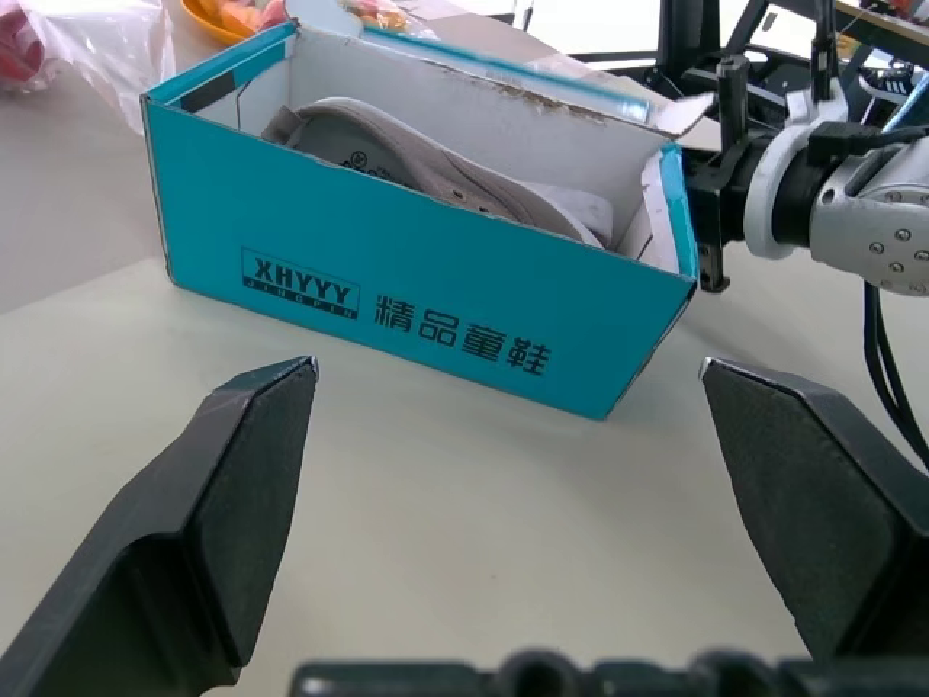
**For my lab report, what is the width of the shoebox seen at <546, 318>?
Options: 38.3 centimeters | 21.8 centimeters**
21.8 centimeters

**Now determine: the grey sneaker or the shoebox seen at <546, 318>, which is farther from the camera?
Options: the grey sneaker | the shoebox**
the grey sneaker

